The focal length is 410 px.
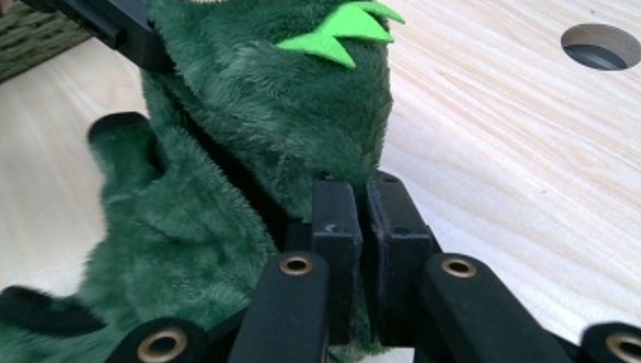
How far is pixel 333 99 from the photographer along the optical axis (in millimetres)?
97

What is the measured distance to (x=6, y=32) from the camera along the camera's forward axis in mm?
294

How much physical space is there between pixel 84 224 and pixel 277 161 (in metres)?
0.188

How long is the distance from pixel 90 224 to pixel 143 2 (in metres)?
0.157

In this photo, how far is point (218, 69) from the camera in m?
0.097

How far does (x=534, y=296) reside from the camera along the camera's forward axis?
0.191m

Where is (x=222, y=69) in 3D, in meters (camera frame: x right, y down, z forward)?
(-0.024, -0.027, 0.096)

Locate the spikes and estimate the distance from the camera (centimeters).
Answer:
(342, 32), 9.7 centimeters

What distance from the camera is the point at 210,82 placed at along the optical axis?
0.319 feet

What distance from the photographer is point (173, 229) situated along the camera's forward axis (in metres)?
0.154

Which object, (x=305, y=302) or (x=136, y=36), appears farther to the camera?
(x=136, y=36)

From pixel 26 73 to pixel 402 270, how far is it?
0.367 meters

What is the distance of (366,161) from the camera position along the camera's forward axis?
10.5 cm

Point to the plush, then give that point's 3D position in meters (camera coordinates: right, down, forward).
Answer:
(274,107), at (-0.011, -0.018, 0.095)

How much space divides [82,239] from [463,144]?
229 millimetres

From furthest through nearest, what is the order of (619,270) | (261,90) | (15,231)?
1. (15,231)
2. (619,270)
3. (261,90)

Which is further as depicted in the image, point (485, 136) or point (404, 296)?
point (485, 136)

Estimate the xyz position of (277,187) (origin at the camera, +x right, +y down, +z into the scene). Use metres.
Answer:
(-0.011, 0.001, 0.107)

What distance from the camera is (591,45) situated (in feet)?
0.967
